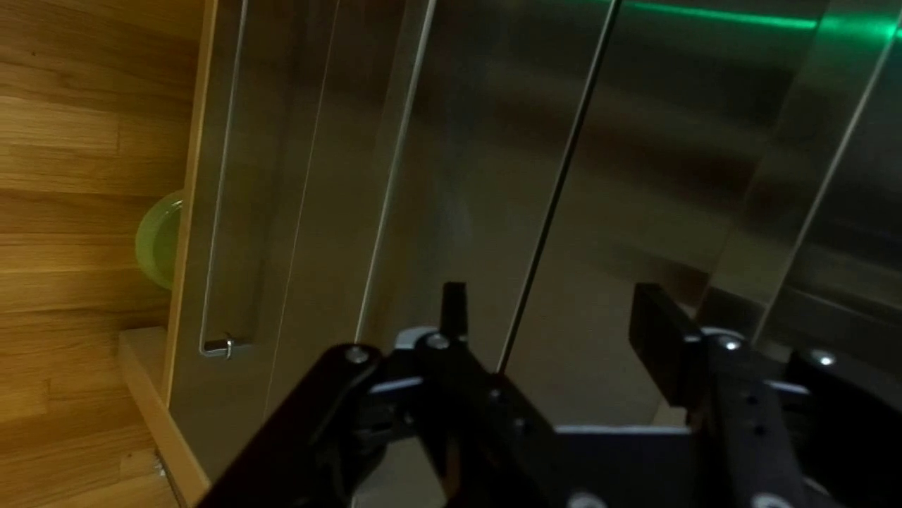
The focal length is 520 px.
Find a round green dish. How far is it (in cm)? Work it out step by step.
Position in the image: (158, 230)
Edge pixels: (151, 280), (161, 199)
Size in the image = sqrt((161 - 151)^2 + (280 - 199)^2) = 82 px
Real size ≈ 12.6 cm
Depth = focal length * real size / size in the image = 520 * 12.6 / 82 = 79.9 cm
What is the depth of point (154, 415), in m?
0.667
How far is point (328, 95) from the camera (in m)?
0.376
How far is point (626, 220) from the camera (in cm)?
21.5
